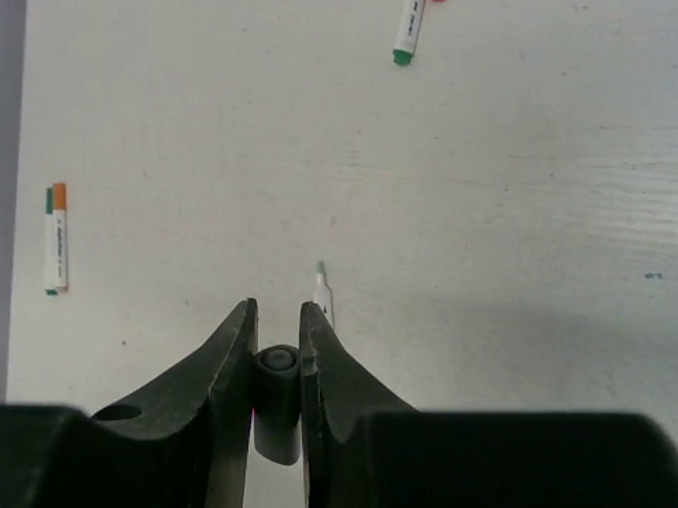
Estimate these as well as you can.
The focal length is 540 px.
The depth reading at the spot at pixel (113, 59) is 53.4 centimeters.
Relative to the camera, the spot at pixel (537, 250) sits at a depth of 30.7 centimeters.
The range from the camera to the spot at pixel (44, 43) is 61.6 centimeters.
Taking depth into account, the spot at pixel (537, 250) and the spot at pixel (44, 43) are 60.9 centimeters apart.
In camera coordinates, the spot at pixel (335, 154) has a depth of 38.2 centimeters.
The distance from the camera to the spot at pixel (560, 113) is 30.0 centimeters.
